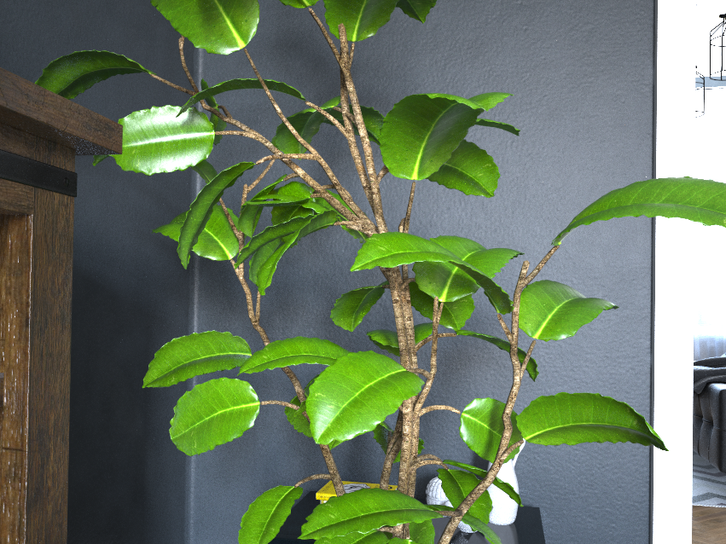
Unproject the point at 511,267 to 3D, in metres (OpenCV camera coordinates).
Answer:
(0.43, -0.01, 2.20)

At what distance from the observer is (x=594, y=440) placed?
1.06m

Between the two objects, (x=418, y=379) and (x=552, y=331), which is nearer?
(x=418, y=379)

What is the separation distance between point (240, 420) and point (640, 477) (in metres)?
1.34

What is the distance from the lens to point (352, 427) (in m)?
0.93

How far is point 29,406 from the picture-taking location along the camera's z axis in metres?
0.86

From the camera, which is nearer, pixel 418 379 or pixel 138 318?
pixel 418 379

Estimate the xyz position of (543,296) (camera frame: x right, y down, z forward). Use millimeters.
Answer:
(289, 39, 1220)

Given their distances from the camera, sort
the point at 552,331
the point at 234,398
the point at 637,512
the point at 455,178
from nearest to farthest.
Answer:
the point at 552,331 → the point at 234,398 → the point at 455,178 → the point at 637,512

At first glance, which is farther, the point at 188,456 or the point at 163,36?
the point at 188,456

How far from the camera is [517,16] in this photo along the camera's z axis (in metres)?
2.23

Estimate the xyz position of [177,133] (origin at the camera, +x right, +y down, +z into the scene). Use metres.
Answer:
(-0.31, -0.23, 1.25)

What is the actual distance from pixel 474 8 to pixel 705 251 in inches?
192

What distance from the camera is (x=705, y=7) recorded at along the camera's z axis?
5289 mm

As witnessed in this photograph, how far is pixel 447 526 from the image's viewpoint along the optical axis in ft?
3.54

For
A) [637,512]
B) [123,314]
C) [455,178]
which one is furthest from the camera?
[637,512]

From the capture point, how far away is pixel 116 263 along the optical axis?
6.24ft

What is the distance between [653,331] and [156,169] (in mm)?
1469

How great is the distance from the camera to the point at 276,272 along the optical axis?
233cm

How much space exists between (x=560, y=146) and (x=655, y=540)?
112 cm

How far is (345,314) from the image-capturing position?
4.57 ft

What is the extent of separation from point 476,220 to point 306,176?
1094 millimetres

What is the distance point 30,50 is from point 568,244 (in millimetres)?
1464
